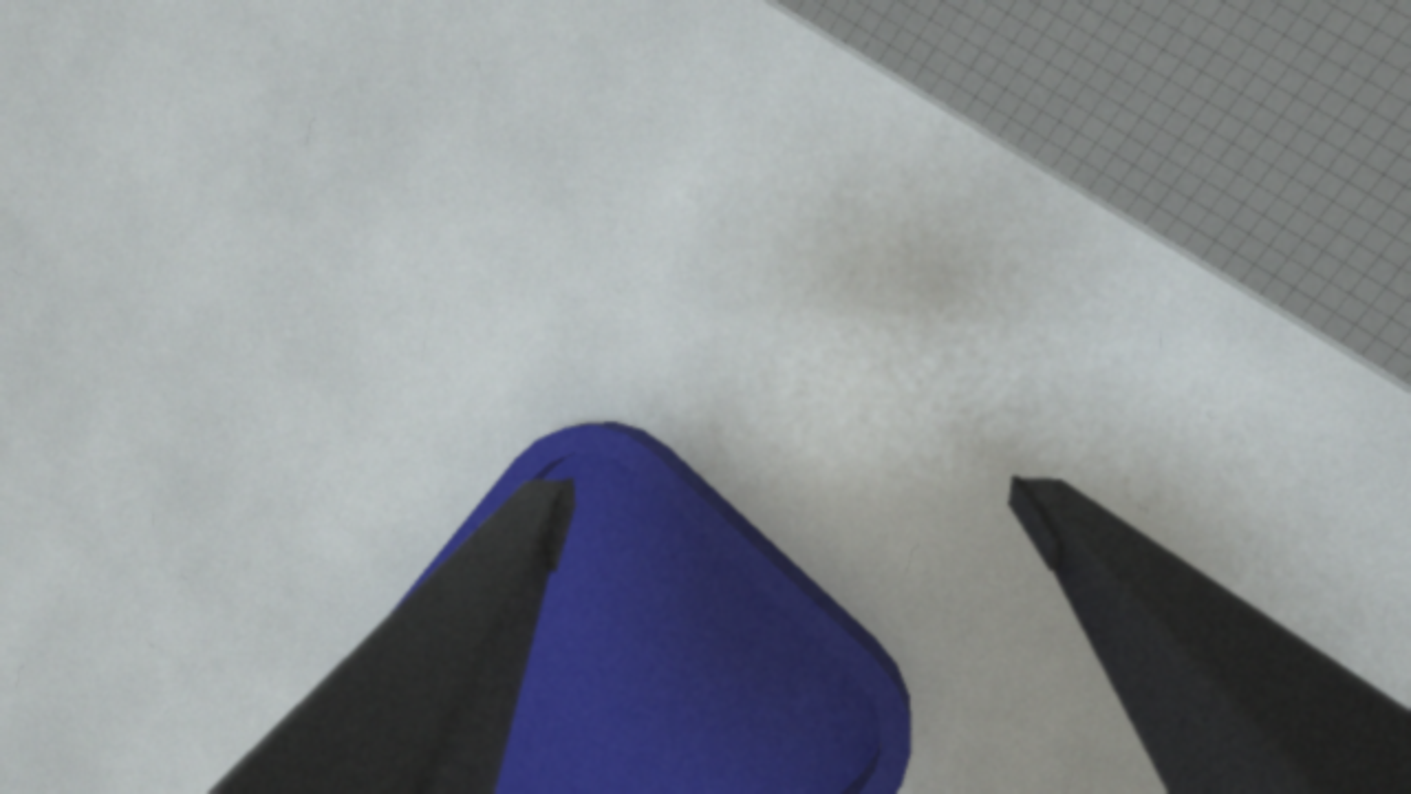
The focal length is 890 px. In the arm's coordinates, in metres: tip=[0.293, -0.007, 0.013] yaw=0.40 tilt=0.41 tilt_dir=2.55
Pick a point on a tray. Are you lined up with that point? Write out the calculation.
Tray: pixel (686, 645)
Going straight down, the gripper lands at: (849, 429)
Gap right in the image: about -0.039 m
Gap up in the image: about -0.053 m
Image right, in the arm's axes = (cos(yaw), sin(yaw)) = (cos(0.40), sin(0.40)) = (0.921, 0.389)
Image up, in the arm's axes = (-sin(yaw), cos(yaw)) = (-0.389, 0.921)
Move = gap right * image right + gap up * image up = -0.039 * (0.921, 0.389) + (-0.053) * (-0.389, 0.921) = (-0.015, -0.064) m
New position = tip + move = (0.293, -0.007) + (-0.015, -0.064) = (0.278, -0.071) m
Length of the move = sqrt((-0.015)^2 + (-0.064)^2) = 0.066 m
Lined up (within 0.02 m)? 0.066 >= 0.02, so no
